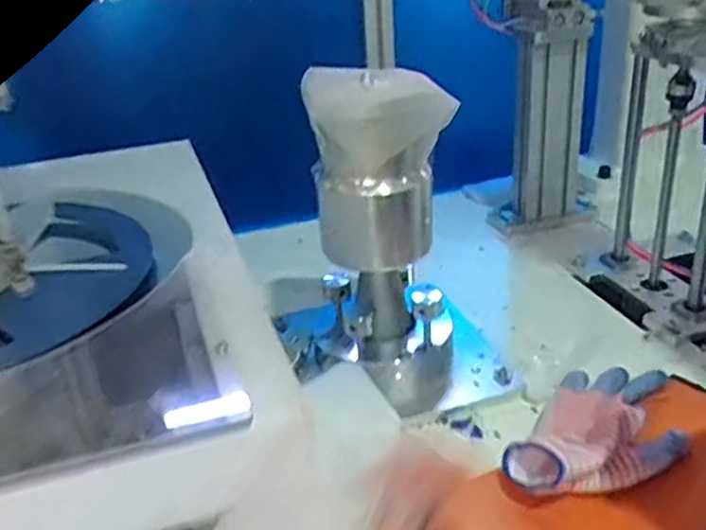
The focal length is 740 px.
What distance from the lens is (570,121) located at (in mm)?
990

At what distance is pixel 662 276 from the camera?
2.753ft

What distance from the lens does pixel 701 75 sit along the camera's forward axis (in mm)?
705

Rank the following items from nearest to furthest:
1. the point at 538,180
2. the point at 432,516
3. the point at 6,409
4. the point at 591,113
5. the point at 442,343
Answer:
the point at 432,516 → the point at 6,409 → the point at 442,343 → the point at 538,180 → the point at 591,113

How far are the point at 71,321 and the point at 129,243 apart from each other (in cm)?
8.3

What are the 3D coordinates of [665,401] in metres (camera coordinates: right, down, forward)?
(0.279, 0.122, 0.657)

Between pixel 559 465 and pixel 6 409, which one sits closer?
pixel 559 465

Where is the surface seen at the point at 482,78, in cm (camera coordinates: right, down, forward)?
(17.2, -24.9, 98.3)

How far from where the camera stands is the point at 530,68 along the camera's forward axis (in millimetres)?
933

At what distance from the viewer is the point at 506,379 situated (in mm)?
703

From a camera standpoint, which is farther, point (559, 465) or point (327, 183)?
point (327, 183)

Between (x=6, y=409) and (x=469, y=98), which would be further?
(x=469, y=98)

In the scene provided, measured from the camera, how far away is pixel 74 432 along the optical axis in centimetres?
65.7

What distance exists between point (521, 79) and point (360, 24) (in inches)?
9.05

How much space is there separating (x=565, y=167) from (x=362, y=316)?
47.5 cm

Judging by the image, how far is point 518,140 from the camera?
100.6 centimetres

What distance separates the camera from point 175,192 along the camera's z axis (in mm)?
692

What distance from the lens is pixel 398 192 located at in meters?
0.66

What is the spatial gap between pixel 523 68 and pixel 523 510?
0.59 metres

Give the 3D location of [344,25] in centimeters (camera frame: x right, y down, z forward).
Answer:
(-1.1, -33.1, 101.6)

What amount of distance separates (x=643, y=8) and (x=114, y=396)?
2.008 ft

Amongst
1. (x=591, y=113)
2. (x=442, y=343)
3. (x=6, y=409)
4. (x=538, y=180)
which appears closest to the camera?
(x=6, y=409)

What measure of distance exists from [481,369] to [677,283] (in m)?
0.28
